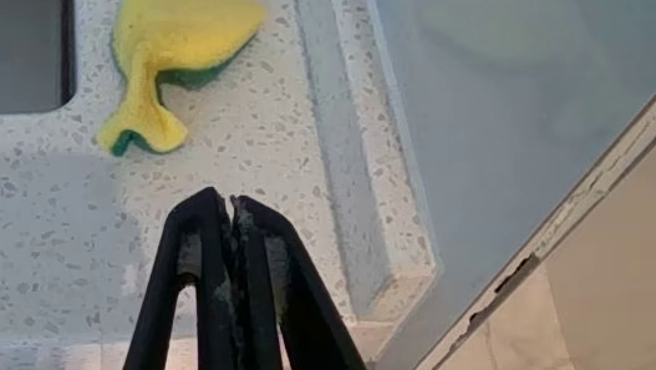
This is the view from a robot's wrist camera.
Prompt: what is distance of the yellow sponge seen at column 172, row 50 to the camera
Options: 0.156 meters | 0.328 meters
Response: 0.328 meters

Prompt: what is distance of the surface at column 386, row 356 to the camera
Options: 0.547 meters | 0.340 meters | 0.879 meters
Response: 0.340 meters

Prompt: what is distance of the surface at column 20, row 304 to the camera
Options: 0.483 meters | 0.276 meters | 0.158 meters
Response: 0.276 meters

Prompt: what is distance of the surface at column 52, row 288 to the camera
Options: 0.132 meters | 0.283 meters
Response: 0.283 meters

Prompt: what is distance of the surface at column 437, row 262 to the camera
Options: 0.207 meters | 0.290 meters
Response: 0.290 meters

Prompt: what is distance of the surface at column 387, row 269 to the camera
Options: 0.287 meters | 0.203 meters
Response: 0.287 meters

